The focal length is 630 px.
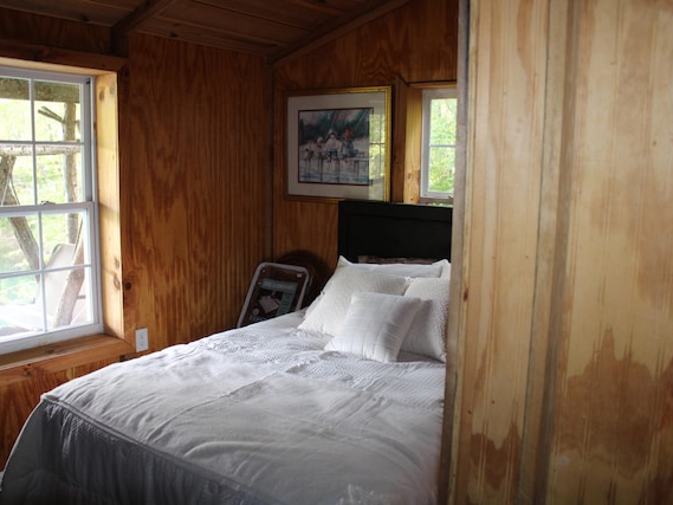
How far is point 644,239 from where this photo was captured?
2.78 feet

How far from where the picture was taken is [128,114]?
3412 millimetres

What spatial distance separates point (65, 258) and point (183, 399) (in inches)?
58.2

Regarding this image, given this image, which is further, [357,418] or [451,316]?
[357,418]

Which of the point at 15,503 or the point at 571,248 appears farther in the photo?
the point at 15,503

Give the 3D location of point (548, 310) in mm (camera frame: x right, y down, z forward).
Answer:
(313, 86, 935)

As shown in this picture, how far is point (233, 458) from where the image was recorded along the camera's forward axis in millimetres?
1945

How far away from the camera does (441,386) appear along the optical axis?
8.35 ft

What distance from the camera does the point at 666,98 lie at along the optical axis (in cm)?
81

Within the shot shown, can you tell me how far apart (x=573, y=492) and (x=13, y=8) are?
3.09 m

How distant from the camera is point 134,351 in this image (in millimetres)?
3568

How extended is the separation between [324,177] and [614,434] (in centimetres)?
333

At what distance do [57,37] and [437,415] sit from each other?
99.9 inches

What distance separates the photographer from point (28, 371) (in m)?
3.06

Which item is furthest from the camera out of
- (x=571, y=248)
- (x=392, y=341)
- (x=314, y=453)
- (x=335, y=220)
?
(x=335, y=220)

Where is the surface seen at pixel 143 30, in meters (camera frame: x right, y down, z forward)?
(-1.06, -1.22, 3.43)

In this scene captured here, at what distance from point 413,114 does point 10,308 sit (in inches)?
97.6

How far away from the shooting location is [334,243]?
4121mm

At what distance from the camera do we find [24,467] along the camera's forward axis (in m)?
2.45

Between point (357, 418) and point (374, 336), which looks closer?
point (357, 418)

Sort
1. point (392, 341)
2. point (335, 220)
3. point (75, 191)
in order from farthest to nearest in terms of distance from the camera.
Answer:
point (335, 220), point (75, 191), point (392, 341)

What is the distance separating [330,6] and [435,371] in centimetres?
222

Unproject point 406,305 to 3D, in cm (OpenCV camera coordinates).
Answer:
(33, 25, 297)
